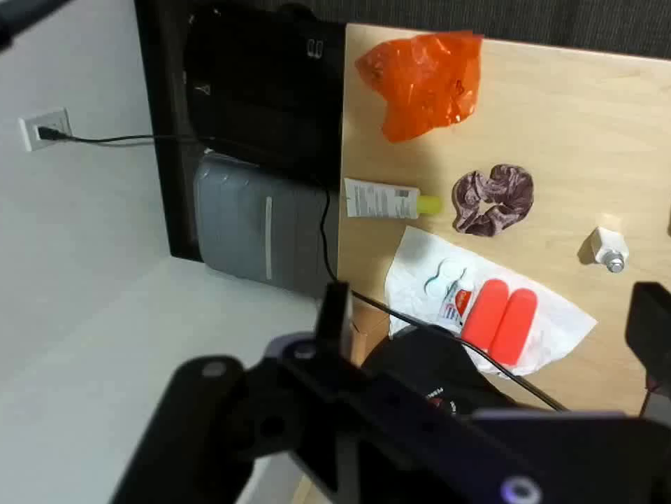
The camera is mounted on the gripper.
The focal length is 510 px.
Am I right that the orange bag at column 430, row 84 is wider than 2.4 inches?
yes
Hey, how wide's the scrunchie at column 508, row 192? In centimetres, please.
9.7 centimetres
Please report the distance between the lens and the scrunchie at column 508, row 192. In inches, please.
23.5 inches
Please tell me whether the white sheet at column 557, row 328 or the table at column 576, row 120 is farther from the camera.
the white sheet
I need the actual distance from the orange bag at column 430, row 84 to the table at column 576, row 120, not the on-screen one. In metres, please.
0.168 metres
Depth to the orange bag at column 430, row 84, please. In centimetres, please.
56.4 centimetres
